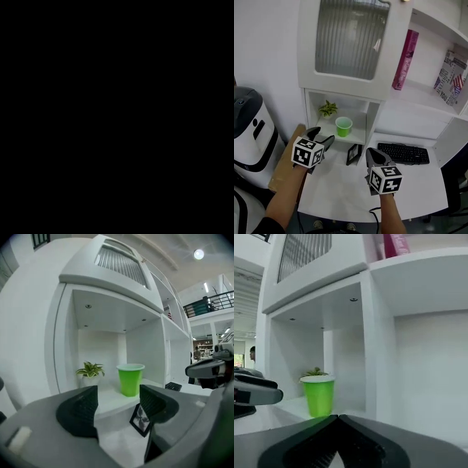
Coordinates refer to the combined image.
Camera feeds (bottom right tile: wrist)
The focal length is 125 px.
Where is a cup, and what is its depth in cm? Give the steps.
Location: (319, 395)
Endpoints: (305, 397), (333, 393)
Span in pixels = sqrt((333 - 305)**2 + (397 - 393)**2) = 28 px
Actual span ~ 5.5 cm
Distance from the camera = focal length * actual span / span in pixels = 125 * 5.5 / 28 = 24.6 cm
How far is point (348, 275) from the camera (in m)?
0.178
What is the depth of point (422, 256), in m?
0.125
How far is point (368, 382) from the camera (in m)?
0.159
